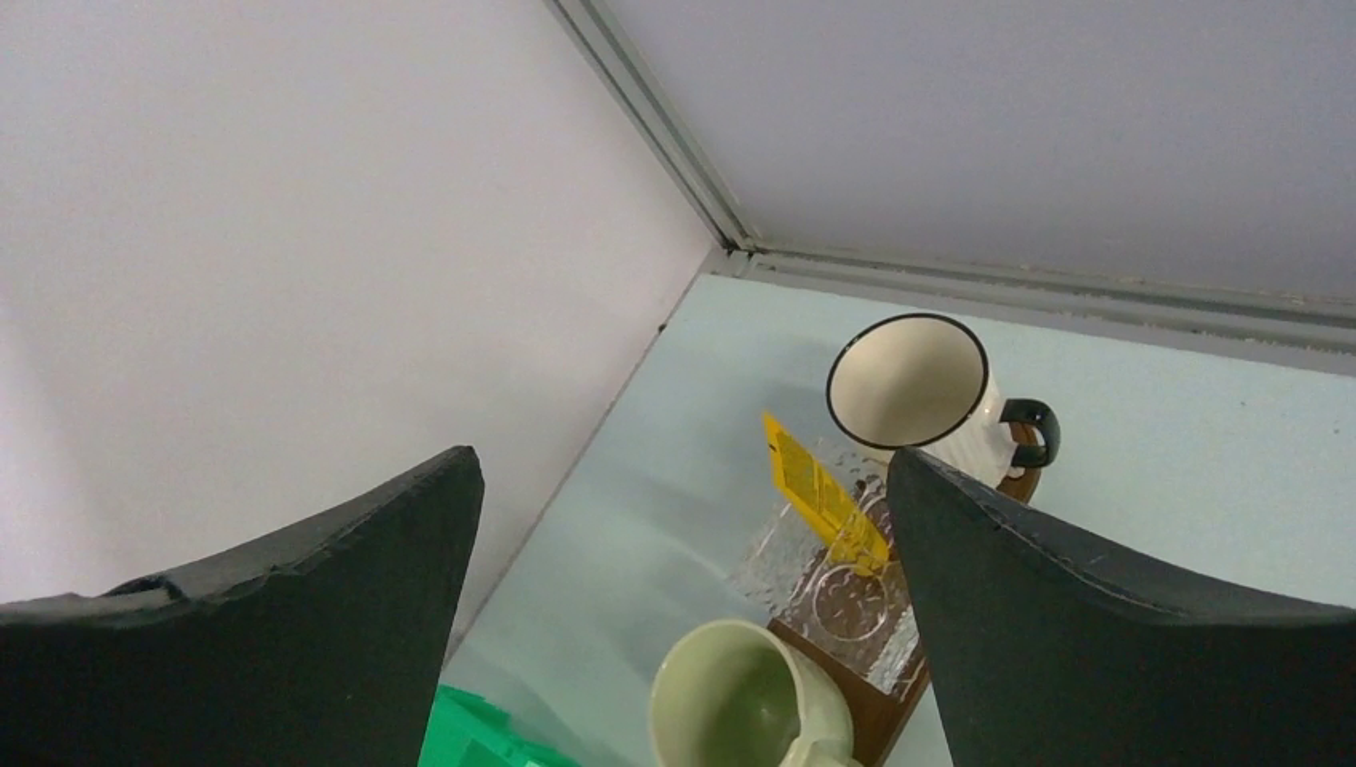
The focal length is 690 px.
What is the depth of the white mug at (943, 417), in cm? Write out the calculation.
Physical span ~ 11.7 cm
Endpoints: (858, 334), (1003, 476)
Span in pixels = sqrt((1003 - 858)**2 + (476 - 334)**2) = 203 px
Distance from the camera = focal length * physical span / span in pixels = 690 * 11.7 / 203 = 39.8 cm
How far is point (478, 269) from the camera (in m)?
0.578
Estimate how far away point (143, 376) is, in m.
0.435
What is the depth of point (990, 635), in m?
0.101
